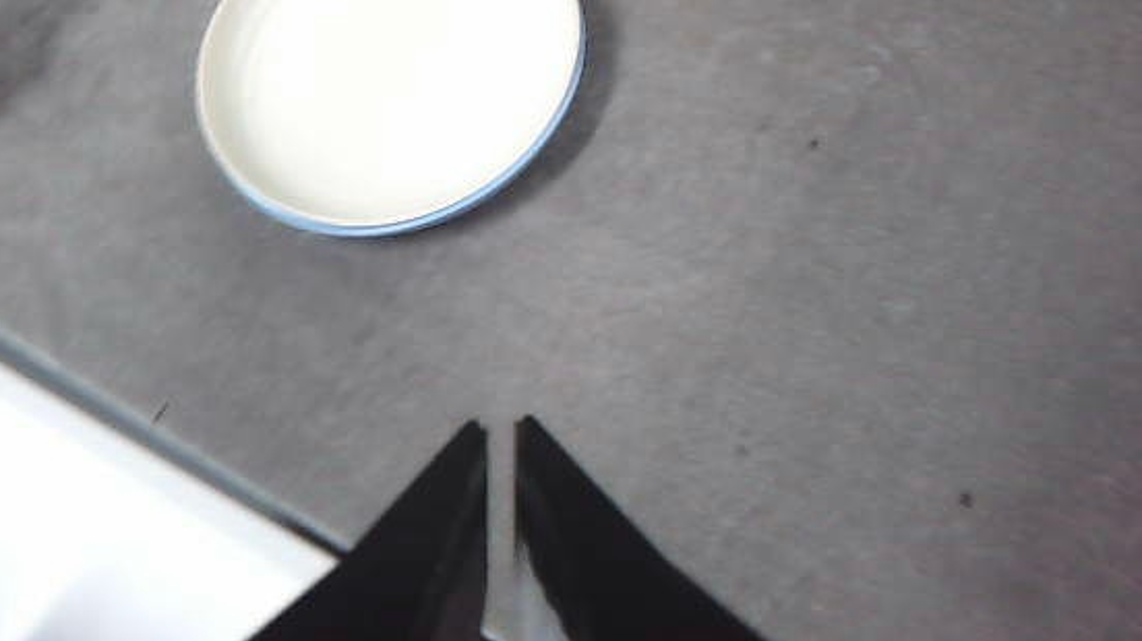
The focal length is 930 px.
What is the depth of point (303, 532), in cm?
40.6
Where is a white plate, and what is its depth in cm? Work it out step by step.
Pixel: (389, 52)
Edges: (199, 126), (580, 0)
Span in the image = √((580 - 199)² + (126 - 0)²) = 401 px
Real span ≈ 20.5 cm
Distance from the camera = focal length × real span / span in the image = 930 × 20.5 / 401 = 47.5 cm
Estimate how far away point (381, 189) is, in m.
0.47
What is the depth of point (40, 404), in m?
0.47
